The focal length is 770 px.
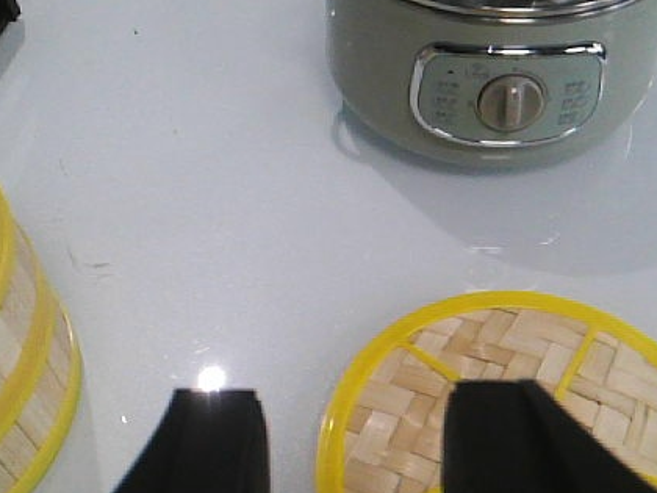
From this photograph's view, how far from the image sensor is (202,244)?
52.8 cm

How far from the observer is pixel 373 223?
0.536 m

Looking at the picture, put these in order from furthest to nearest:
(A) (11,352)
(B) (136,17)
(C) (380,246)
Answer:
1. (B) (136,17)
2. (C) (380,246)
3. (A) (11,352)

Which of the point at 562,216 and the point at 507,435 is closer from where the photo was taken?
the point at 507,435

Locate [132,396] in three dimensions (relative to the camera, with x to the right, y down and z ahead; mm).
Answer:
(-115, 88, 456)

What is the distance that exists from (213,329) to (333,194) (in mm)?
137

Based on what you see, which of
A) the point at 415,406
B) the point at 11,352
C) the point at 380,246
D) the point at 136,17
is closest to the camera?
the point at 11,352

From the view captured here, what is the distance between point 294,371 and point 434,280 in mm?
110

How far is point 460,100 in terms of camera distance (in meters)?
0.485

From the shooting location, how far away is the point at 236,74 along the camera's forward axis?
0.647 meters

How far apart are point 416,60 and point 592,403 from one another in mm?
228

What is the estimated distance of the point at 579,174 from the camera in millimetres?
559

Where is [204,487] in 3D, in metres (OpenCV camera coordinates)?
(-0.013, 0.025, 0.082)

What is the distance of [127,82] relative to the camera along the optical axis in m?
0.644

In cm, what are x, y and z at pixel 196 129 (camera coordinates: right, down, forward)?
(-10.3, -9.2, 60.4)

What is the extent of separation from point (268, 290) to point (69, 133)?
8.83 inches

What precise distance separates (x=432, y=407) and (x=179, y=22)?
1.462ft

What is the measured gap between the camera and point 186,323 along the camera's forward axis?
1.601ft

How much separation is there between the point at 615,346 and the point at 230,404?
38.5 centimetres

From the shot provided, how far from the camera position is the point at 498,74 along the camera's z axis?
46.5 cm

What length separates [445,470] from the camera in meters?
0.106

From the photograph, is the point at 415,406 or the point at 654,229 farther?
the point at 654,229

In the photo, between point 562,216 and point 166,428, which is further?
point 562,216
